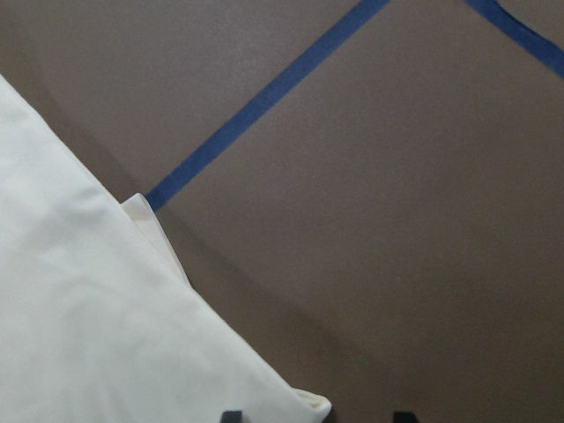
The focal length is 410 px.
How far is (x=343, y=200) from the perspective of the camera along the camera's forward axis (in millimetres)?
180

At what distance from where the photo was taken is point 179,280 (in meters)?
0.174

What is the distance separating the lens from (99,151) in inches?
8.15

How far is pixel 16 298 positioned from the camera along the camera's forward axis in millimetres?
186

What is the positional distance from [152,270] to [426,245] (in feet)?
0.383

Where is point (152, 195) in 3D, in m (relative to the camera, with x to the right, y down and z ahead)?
(-0.063, -0.007, 0.197)

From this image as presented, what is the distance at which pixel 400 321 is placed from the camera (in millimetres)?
166

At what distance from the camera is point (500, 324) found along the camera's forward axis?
0.524 ft

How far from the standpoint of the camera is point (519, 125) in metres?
0.172

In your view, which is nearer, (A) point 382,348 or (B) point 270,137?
(A) point 382,348

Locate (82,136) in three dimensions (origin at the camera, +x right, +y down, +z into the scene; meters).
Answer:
(-0.104, -0.038, 0.211)

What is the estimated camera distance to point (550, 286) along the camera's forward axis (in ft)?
0.522

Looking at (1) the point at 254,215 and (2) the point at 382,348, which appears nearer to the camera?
(2) the point at 382,348

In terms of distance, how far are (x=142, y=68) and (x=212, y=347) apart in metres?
0.145

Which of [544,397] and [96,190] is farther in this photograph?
[96,190]

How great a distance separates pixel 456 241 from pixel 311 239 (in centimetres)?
6.0

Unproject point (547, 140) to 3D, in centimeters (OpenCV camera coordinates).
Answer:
(11.0, -2.9, 16.9)

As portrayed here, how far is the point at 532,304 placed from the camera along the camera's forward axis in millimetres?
159

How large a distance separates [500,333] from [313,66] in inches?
5.55

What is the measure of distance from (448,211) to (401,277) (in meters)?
0.034

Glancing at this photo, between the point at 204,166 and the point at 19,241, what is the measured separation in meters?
0.091
